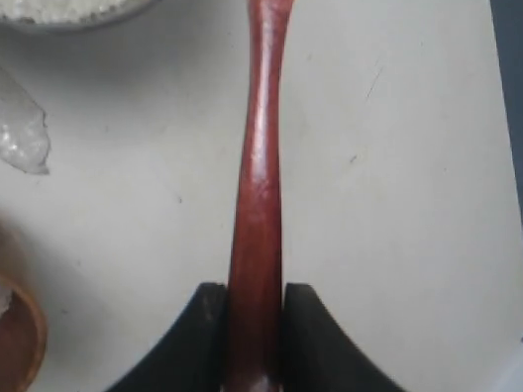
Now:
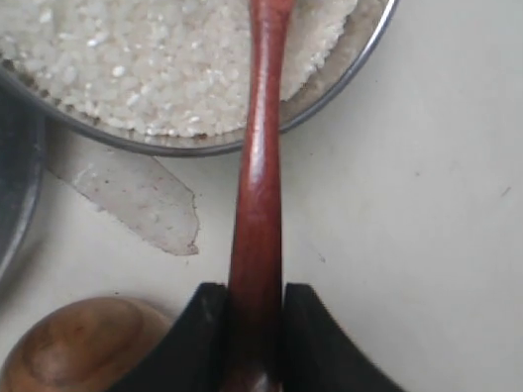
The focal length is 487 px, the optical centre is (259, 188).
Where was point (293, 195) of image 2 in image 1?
[149, 130]
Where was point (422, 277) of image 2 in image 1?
hidden
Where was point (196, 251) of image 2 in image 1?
[47, 172]
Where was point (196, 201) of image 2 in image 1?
[47, 120]
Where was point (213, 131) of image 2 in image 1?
[39, 17]
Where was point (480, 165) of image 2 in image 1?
[331, 131]
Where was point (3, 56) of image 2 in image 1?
out of view
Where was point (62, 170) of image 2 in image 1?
out of view
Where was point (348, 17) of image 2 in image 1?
out of view
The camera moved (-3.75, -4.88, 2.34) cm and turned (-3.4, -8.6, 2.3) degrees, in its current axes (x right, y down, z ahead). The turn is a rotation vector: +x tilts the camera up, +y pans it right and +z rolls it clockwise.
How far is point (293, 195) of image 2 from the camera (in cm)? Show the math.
Same point in image 1: (149, 130)
Lens distortion: small
With the camera's turn undone = (149, 130) rotated by (3.4, 8.6, -2.3) degrees = (220, 105)
Parallax in y = 105 - 195 = -90 px
Pixels from centre = 105 - 188 = -83 px
Depth = (focal length · move down - pixels from centre · move ahead) / parallax = (487 · (-4.88) - (-83) · 2.34) / (-90) = (-2376.56 - (-194.22)) / (-90) = -2182.34 / (-90) = 24.2 cm
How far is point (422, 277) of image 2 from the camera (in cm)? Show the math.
Same point in image 1: hidden, so can't triangulate
Estimated depth ≈ 30.8 cm
